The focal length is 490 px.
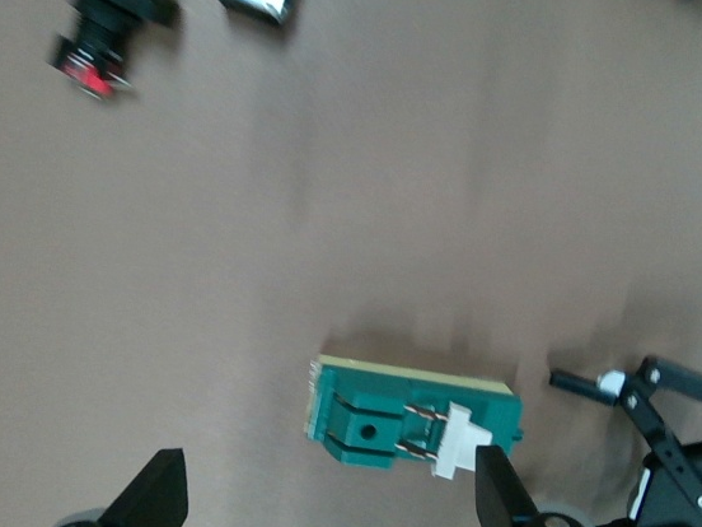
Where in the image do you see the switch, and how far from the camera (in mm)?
(413,419), 267 mm

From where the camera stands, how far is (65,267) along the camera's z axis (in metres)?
0.273

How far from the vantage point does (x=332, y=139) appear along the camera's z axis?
27.3 centimetres

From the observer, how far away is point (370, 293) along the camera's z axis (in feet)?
0.941

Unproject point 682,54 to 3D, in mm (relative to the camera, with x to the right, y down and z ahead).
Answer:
(192, -121, 280)

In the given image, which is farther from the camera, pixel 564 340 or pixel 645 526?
pixel 564 340

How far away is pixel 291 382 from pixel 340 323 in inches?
1.80

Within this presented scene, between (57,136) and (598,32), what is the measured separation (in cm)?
30.1

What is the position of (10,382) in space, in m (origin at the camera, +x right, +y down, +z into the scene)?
(-0.193, 0.068, 0.281)

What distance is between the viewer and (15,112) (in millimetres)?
260

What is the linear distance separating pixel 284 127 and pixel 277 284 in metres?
0.086

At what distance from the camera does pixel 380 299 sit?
0.944 feet

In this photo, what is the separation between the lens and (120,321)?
11.00 inches

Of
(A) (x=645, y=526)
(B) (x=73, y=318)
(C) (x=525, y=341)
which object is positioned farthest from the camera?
(C) (x=525, y=341)

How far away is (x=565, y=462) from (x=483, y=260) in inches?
5.91

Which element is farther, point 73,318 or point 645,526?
point 73,318

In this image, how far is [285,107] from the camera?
0.881 ft

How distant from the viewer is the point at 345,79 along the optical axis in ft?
0.882
